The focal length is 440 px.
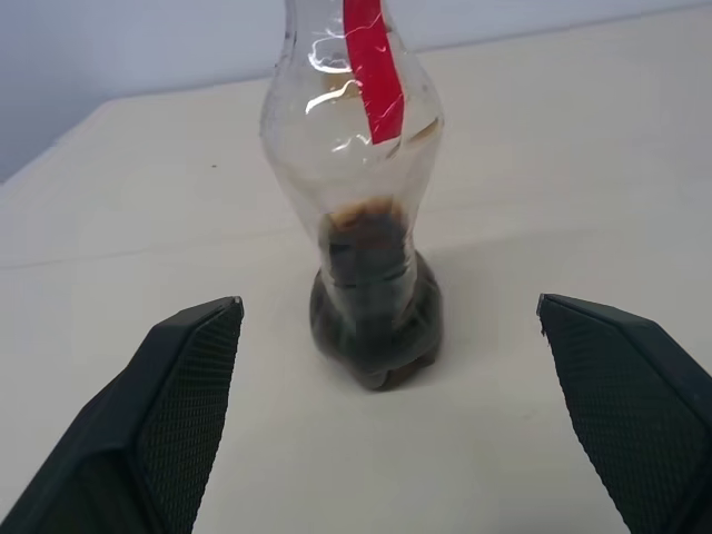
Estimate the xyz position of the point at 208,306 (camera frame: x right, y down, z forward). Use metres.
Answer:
(-0.031, 0.008, 0.093)

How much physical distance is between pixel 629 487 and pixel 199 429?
0.071m

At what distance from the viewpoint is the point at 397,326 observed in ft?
0.561

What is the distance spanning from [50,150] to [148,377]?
0.559 metres

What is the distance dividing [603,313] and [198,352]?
7.4cm

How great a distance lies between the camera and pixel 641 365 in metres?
0.068

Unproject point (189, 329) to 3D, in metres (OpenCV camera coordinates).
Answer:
(-0.029, 0.011, 0.076)

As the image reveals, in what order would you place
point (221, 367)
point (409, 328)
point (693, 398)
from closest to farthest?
1. point (693, 398)
2. point (221, 367)
3. point (409, 328)

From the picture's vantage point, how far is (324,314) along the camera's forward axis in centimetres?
18.3

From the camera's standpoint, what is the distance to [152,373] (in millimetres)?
65

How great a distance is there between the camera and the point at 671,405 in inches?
2.44

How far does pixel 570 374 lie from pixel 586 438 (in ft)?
0.041

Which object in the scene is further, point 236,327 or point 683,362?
point 236,327

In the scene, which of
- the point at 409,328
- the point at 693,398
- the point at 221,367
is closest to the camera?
the point at 693,398

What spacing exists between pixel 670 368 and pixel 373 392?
131mm

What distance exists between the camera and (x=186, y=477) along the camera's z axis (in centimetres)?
6.8

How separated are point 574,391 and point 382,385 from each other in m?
0.106

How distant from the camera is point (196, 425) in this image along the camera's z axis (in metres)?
0.072

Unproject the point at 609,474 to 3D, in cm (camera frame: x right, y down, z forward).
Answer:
(4.4, 3.6, 7.6)

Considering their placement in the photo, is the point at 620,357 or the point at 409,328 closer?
the point at 620,357

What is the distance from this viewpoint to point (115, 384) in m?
0.064

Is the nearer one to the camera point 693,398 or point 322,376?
point 693,398

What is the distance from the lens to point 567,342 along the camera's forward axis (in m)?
0.090
